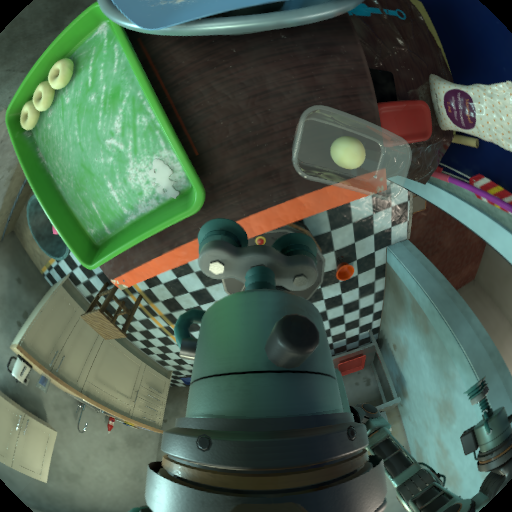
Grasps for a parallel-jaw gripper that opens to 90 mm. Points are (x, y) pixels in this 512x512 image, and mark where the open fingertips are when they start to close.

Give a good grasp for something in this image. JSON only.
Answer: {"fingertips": [[338, 172], [347, 129]]}

